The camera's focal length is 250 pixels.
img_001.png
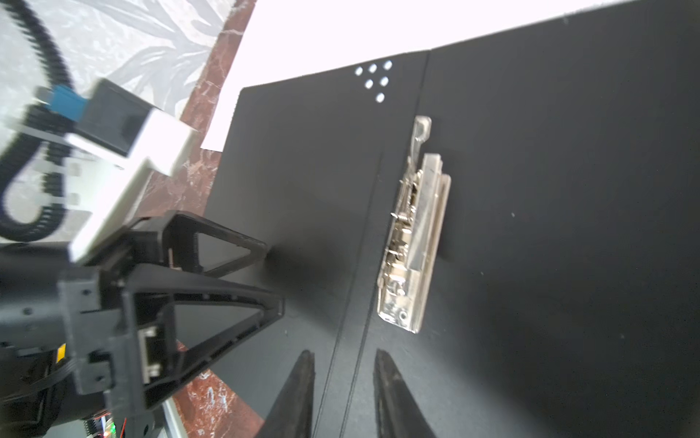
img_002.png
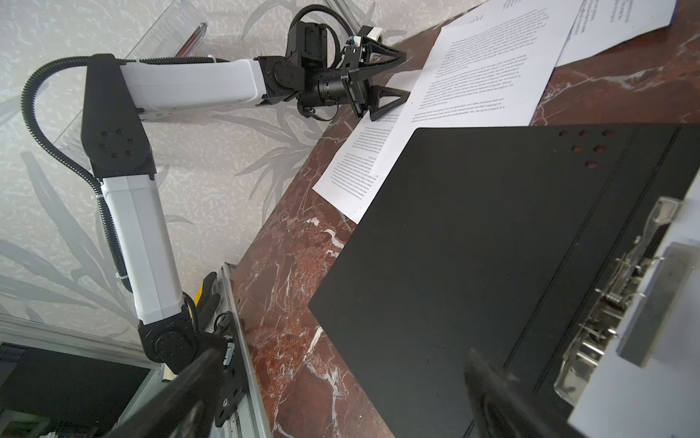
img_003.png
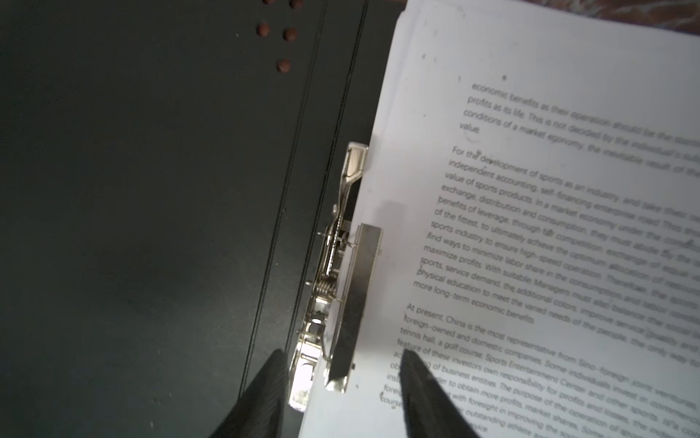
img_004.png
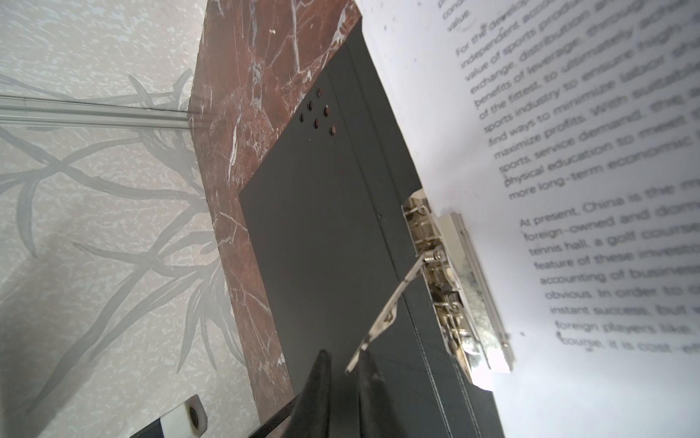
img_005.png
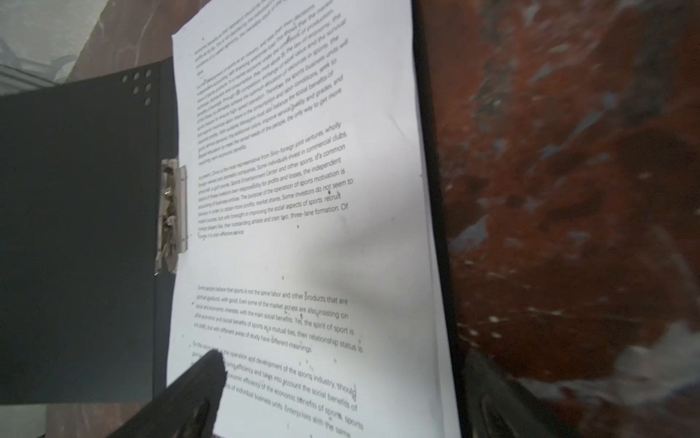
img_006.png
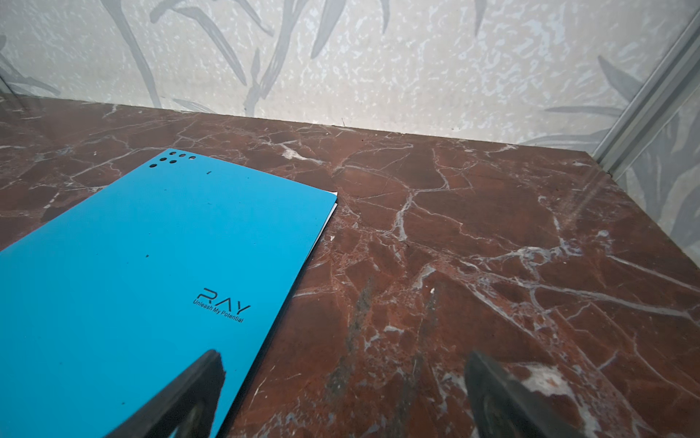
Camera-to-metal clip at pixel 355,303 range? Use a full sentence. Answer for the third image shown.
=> The camera is separated from the metal clip at pixel 355,303 by 4.2 inches.
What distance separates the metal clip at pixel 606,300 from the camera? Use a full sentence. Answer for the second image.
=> Seen from the camera, the metal clip at pixel 606,300 lies at a depth of 6.4 inches.
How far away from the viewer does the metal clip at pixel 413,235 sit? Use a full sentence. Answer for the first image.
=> Along the camera's viewing axis, the metal clip at pixel 413,235 is 6.5 inches out.
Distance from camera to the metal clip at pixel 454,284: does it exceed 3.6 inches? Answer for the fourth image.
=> Yes
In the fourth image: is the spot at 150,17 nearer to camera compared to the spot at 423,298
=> No
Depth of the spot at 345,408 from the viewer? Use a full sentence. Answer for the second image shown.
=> Along the camera's viewing axis, the spot at 345,408 is 9.9 inches out.
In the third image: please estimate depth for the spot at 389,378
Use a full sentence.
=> The camera's distance to the spot at 389,378 comes out to 4.9 inches.
